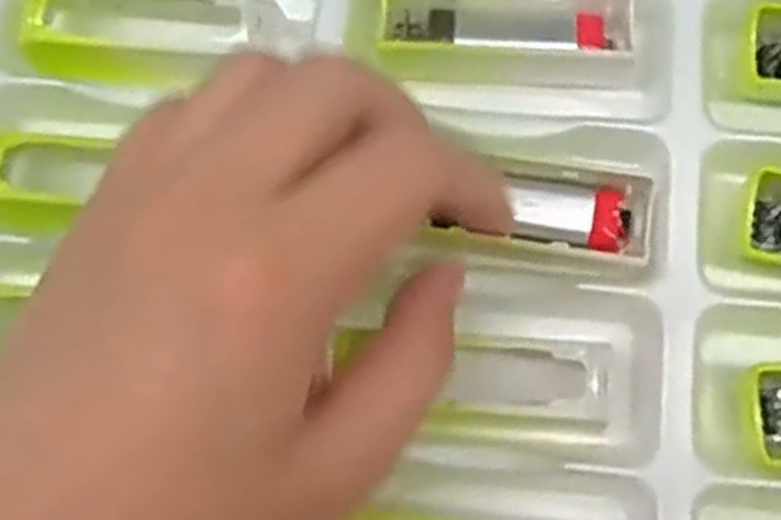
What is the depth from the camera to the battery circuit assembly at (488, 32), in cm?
31.5
